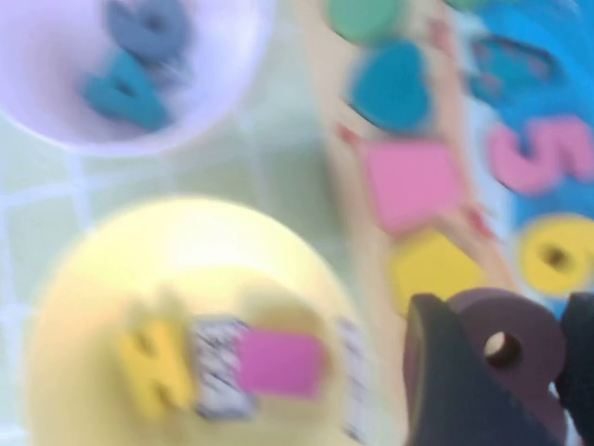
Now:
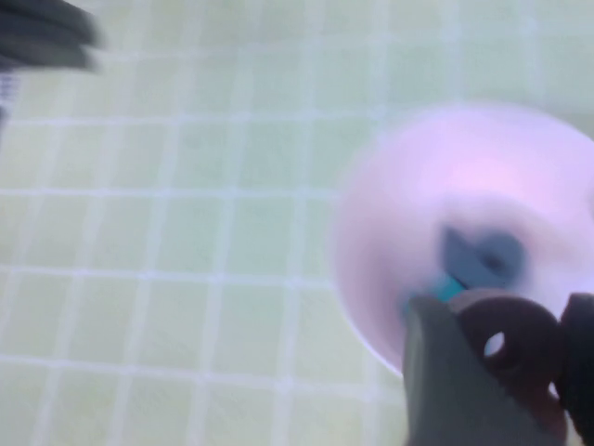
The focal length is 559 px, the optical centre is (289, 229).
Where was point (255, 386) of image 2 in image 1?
out of view
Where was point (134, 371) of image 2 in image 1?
out of view
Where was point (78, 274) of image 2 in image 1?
out of view
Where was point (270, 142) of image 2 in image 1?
out of view
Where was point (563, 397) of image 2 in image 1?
on the gripper
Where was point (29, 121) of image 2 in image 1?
out of view
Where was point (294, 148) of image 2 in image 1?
out of view
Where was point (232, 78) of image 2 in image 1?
out of view
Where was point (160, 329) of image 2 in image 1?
out of view
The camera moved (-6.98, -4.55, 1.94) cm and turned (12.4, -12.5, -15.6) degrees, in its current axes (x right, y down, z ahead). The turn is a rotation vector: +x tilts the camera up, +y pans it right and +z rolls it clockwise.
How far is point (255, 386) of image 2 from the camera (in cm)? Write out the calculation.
Same point in image 1: out of view, so can't triangulate
Depth: about 26.4 cm
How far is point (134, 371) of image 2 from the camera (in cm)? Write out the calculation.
Same point in image 1: out of view, so can't triangulate
Depth: about 28.3 cm
